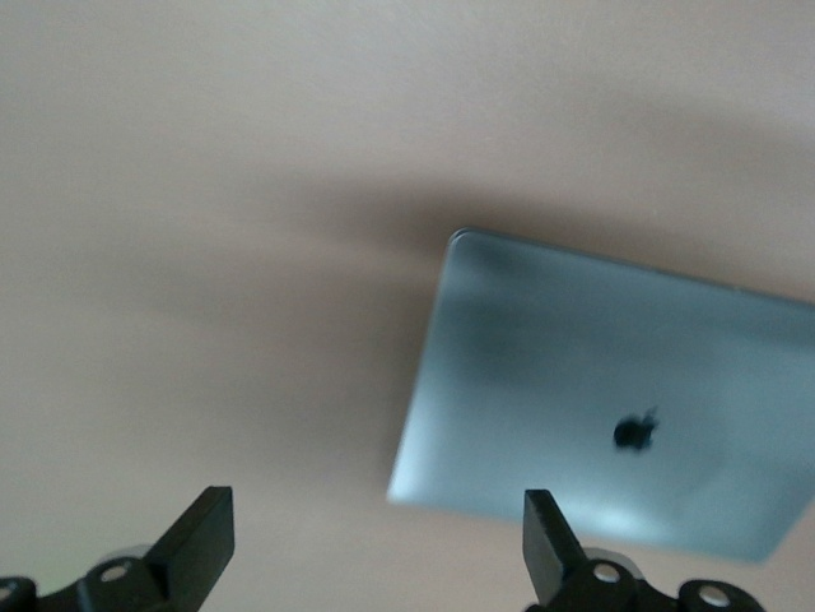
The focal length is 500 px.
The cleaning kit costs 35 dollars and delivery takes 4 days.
- Sideways adjustment for the lid located at x=611, y=394 (millimeters)? Use a full sentence.
- Relative to the jaws, the side-to-side position of the lid located at x=611, y=394 is 142mm right.
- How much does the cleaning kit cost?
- 35 dollars
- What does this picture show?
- A closed silver-blue laptop with a dark apple logo lies on a plain pale surface, with two black gripper fingers at the bottom edge.
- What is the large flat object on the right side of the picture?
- A closed laptop.
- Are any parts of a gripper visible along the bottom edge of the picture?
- Yes, two black parts.
